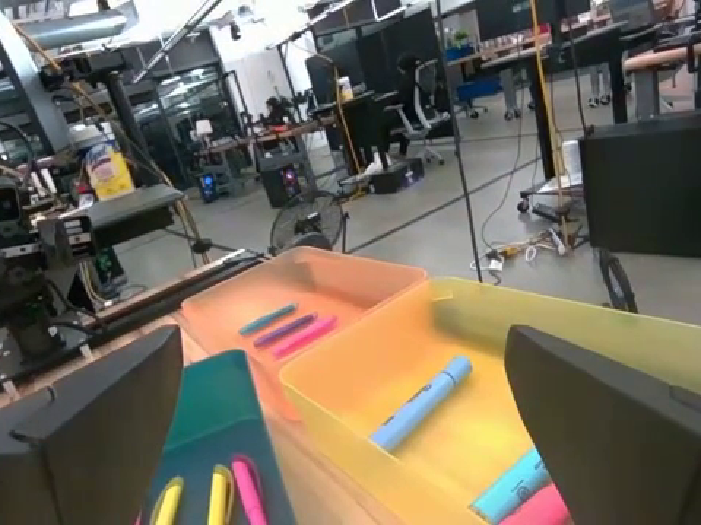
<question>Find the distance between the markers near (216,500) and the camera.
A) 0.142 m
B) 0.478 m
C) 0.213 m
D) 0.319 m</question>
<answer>D) 0.319 m</answer>
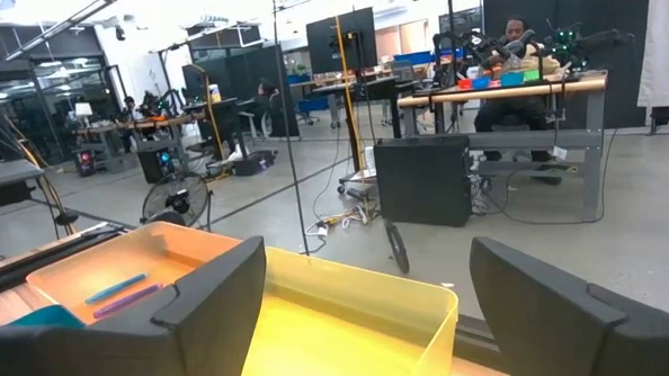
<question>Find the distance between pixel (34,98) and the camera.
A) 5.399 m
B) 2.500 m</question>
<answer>A) 5.399 m</answer>
